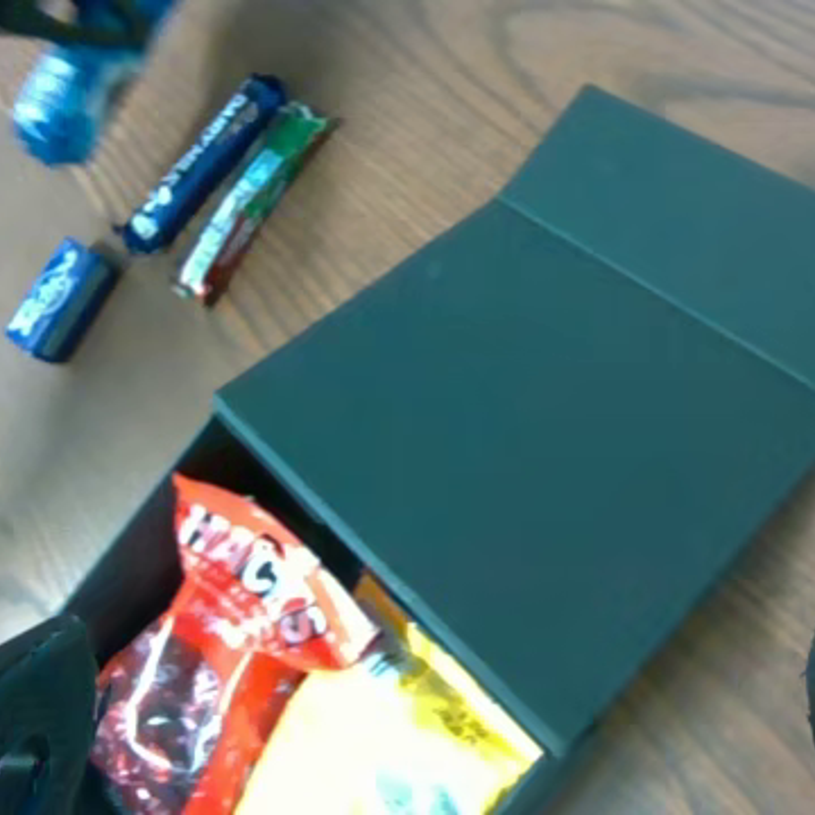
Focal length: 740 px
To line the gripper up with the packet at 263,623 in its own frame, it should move 7.6 centimetres left and 14.2 centimetres down.
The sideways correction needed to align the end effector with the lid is 4.3 centimetres right.
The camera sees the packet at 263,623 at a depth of 31.0 centimetres.
